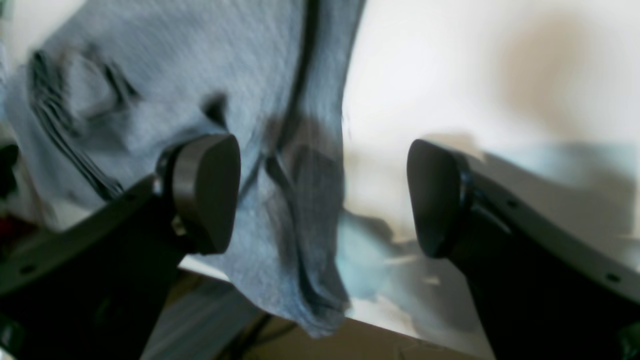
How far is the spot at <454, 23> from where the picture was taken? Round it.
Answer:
9 centimetres.
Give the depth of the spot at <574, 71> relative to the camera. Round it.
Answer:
8 centimetres.
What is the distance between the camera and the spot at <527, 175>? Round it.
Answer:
10 centimetres.
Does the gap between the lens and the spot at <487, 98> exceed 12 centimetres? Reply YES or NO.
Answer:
NO.
